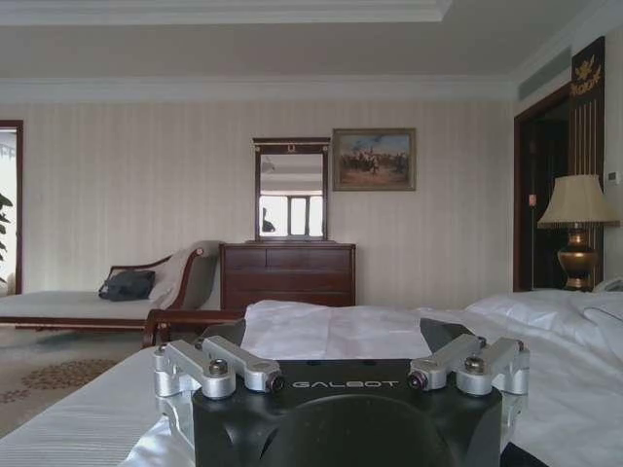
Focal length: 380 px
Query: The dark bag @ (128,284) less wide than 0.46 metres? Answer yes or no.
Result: Yes.
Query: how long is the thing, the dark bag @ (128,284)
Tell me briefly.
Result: The length of the dark bag @ (128,284) is about 0.43 metres.
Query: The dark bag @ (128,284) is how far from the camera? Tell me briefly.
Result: The distance from the camera to the dark bag @ (128,284) is 3.19 metres.
